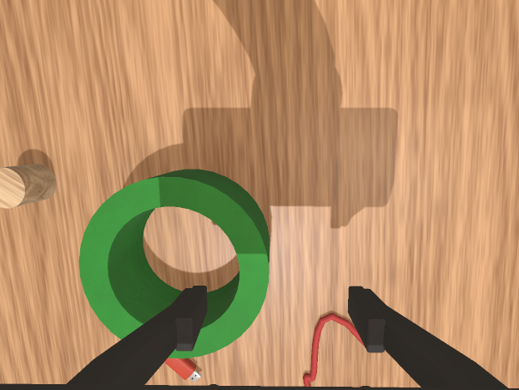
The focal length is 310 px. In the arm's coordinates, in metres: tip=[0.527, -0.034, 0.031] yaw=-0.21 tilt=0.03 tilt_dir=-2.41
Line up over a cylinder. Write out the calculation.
Cylinder: pixel (19, 184)
Spot straight below the gripper: (276, 250)
Gap right in the picture ≈ -0.159 m
Gap up in the picture ≈ 0.052 m
Picture right, in the arm's axes = (cos(yaw), sin(yaw)) = (cos(-0.21), sin(-0.21)) = (0.978, -0.208)
Picture up, in the arm's axes = (-sin(yaw), cos(yaw)) = (0.208, 0.978)
Move = gap right · picture right + gap up · picture up = -0.159 · (0.978, -0.208) + 0.052 · (0.208, 0.978) = (-0.145, 0.084) m
Target = tip + move = (0.527, -0.034) + (-0.145, 0.084) = (0.382, 0.050) m
Distance to move = √((-0.145)² + 0.084²) = 0.168 m
Already lined up (within 0.02 m)? 0.168 ≥ 0.02, so no
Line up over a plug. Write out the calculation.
Plug: pixel (183, 368)
Spot straight below the gripper: (276, 250)
Gap right in the picture ≈ -0.069 m
Gap up in the picture ≈ -0.089 m
Picture right, in the arm's axes = (cos(yaw), sin(yaw)) = (cos(-0.21), sin(-0.21)) = (0.978, -0.208)
Picture up, in the arm's axes = (-sin(yaw), cos(yaw)) = (0.208, 0.978)
Move = gap right · picture right + gap up · picture up = -0.069 · (0.978, -0.208) + (-0.089) · (0.208, 0.978) = (-0.086, -0.073) m
Target = tip + move = (0.527, -0.034) + (-0.086, -0.073) = (0.441, -0.107) m
Distance to move = √((-0.086)² + (-0.073)²) = 0.113 m
Already lined up (within 0.02 m)? 0.113 ≥ 0.02, so no
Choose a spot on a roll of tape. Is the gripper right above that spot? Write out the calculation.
Roll of tape: pixel (135, 282)
Spot straight below the gripper: (276, 250)
Gap right in the picture ≈ -0.092 m
Gap up in the picture ≈ -0.014 m
Picture right, in the arm's axes = (cos(yaw), sin(yaw)) = (cos(-0.21), sin(-0.21)) = (0.978, -0.208)
Picture up, in the arm's axes = (-sin(yaw), cos(yaw)) = (0.208, 0.978)
Move = gap right · picture right + gap up · picture up = -0.092 · (0.978, -0.208) + (-0.014) · (0.208, 0.978) = (-0.093, 0.005) m
Target = tip + move = (0.527, -0.034) + (-0.093, 0.005) = (0.434, -0.029) m
Distance to move = √((-0.093)² + 0.005²) = 0.093 m
Lined up (within 0.02 m)? 0.093 ≥ 0.02, so no
